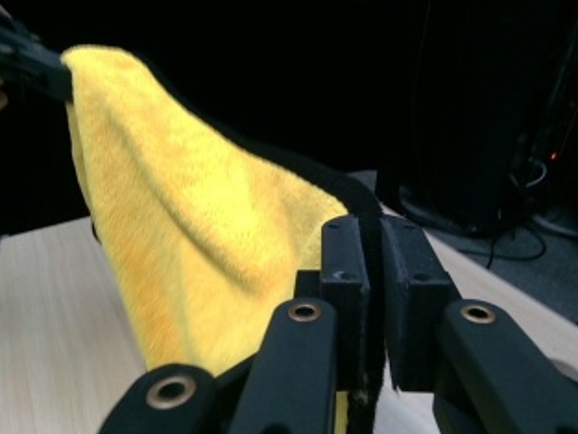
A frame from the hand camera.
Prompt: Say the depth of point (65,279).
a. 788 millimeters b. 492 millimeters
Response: b. 492 millimeters

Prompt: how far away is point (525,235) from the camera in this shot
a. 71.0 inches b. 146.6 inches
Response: a. 71.0 inches

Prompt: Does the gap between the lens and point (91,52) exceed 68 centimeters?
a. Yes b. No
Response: b. No

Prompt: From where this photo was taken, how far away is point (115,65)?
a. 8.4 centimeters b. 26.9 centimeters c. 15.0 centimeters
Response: b. 26.9 centimeters

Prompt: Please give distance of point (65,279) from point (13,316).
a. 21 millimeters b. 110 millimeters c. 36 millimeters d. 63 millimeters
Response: d. 63 millimeters

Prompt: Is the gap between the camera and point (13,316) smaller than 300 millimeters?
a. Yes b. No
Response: b. No

